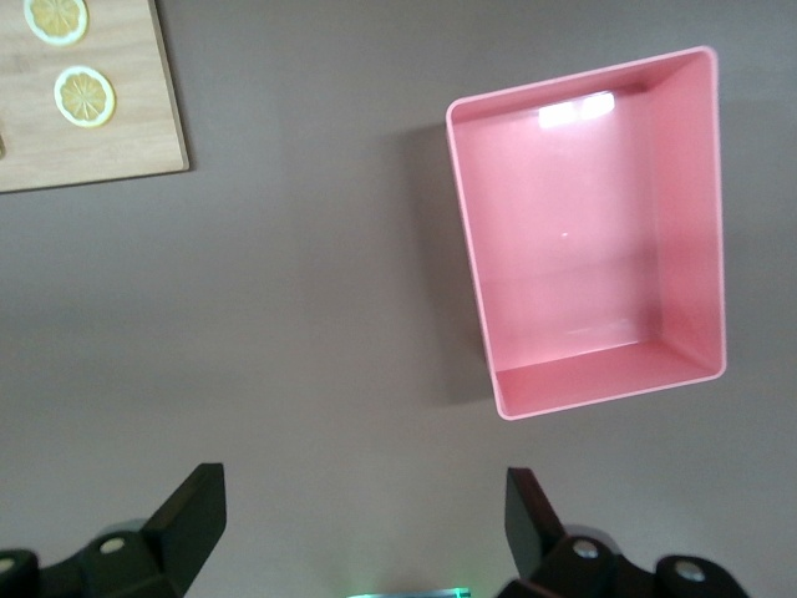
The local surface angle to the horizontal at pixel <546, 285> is 0°.
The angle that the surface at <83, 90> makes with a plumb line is 89°.
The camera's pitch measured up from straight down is 14°.
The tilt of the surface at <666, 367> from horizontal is 87°.
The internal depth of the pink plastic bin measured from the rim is 3.9 inches.
